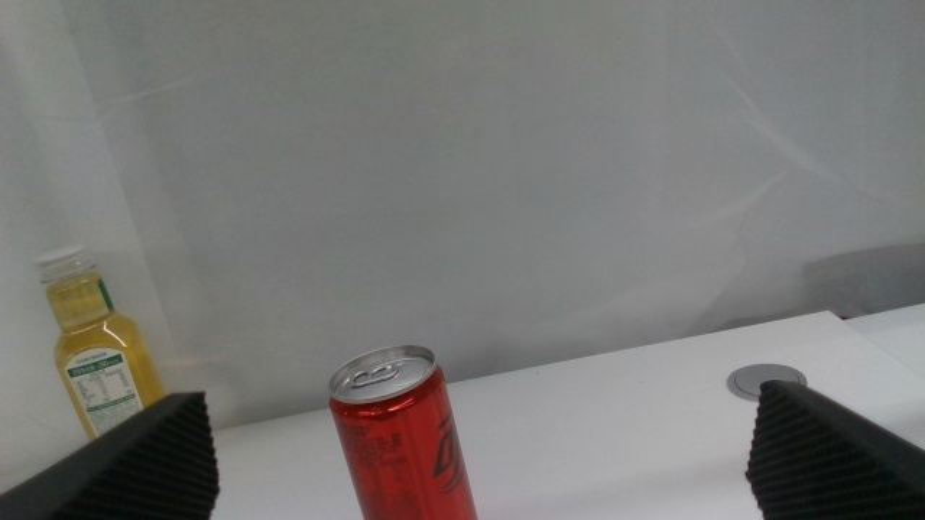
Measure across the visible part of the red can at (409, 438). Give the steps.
Real span ≈ 5.3 cm
Edge pixels: (344, 453), (454, 428)
Apparent span = √((454 - 344)² + (453 - 428)²) = 113 px
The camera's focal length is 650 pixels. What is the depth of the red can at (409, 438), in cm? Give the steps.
Distance from the camera = focal length · real span / apparent span = 650 · 5.3 / 113 = 30.5 cm
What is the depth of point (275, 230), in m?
0.586
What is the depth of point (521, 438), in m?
0.509
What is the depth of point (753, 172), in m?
0.604
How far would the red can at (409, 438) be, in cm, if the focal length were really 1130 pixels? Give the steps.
Distance from the camera = focal length · real span / apparent span = 1130 · 5.3 / 113 = 53.0 cm
